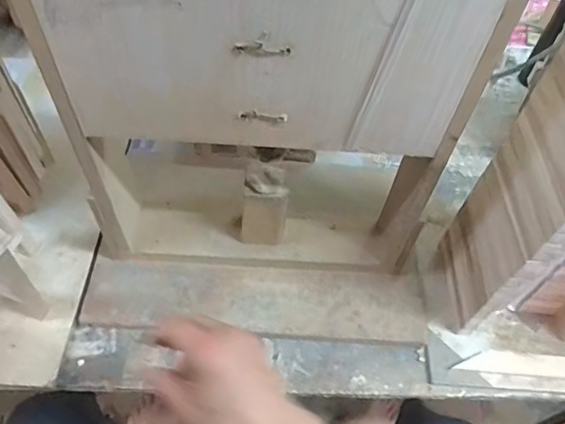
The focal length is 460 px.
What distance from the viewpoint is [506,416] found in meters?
1.117

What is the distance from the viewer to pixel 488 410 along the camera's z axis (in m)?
1.114

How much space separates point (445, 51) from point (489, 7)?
4.4 cm

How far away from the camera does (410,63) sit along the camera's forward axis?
37.8cm

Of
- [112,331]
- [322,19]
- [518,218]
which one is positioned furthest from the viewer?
[112,331]

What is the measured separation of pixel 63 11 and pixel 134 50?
57 mm

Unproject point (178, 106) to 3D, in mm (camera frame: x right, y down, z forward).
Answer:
(-97, -97, 427)

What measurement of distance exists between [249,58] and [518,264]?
347mm

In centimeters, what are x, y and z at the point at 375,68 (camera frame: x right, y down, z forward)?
(7.7, -11.9, 38.2)

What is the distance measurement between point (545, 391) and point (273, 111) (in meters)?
0.497

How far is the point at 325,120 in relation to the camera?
43.1 centimetres

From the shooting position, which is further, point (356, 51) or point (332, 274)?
point (332, 274)

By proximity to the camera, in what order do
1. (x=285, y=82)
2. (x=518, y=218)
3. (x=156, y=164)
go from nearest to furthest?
1. (x=285, y=82)
2. (x=518, y=218)
3. (x=156, y=164)

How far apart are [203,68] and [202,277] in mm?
339

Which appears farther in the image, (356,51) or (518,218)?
(518,218)

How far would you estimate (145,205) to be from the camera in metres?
0.690

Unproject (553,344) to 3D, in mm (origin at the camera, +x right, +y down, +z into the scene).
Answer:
(364, 178, 619)

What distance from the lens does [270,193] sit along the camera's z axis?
56.2 cm

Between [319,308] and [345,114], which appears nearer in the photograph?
[345,114]

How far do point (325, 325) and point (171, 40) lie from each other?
15.97 inches

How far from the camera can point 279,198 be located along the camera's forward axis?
1.860 feet

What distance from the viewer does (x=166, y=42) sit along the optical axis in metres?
0.374

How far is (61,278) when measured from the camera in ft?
2.149
